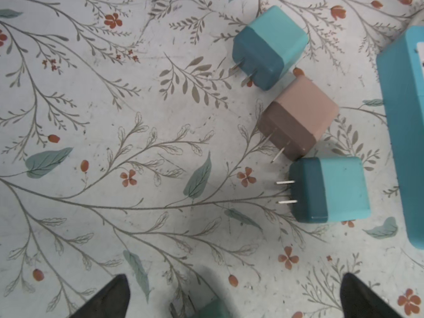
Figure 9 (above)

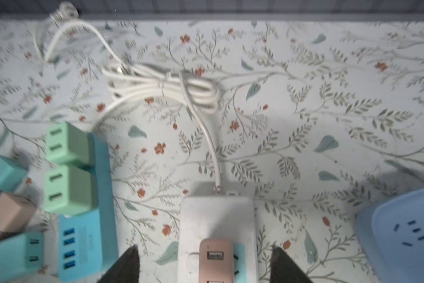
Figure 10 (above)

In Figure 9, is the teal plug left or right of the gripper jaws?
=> right
